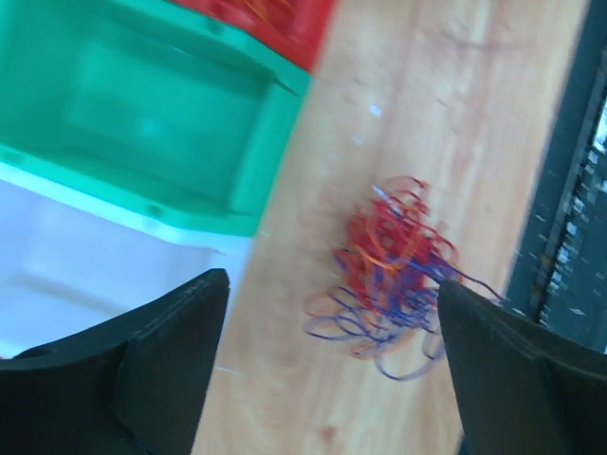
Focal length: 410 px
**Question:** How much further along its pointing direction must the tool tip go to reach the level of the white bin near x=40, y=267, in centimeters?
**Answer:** 10.3 centimeters.

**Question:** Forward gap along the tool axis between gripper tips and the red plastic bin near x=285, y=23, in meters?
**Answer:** 0.187 meters.

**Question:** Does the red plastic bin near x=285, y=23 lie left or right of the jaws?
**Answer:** Left.

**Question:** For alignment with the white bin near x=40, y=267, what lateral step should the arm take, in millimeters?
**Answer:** 240 millimeters left.

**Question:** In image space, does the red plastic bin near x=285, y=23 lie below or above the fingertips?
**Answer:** Above.

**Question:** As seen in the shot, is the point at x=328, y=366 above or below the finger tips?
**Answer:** Below.

